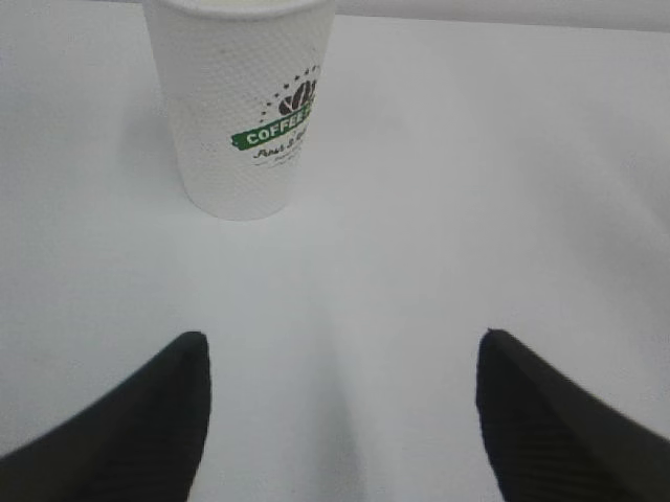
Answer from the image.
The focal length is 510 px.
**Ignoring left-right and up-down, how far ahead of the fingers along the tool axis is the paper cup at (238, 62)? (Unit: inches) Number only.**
3.6

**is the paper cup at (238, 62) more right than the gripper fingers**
No

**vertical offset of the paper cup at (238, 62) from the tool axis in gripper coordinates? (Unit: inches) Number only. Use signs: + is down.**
-2.5

